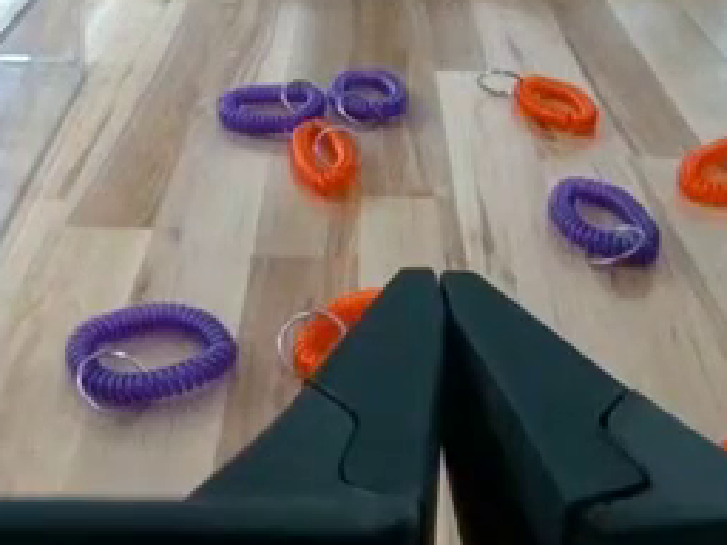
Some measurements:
Is the breadth of the purple coil at (123, 390) smaller than 1.2 in? Format: JSON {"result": false}
How far into the scene is the orange spring keychain at (722, 177), counting from the camera? Use inches. Format: JSON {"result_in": 16.8}
Is the purple coil at (123, 390) or the purple spring keychain at (629, 245) the nearer one? Format: JSON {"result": "purple coil"}
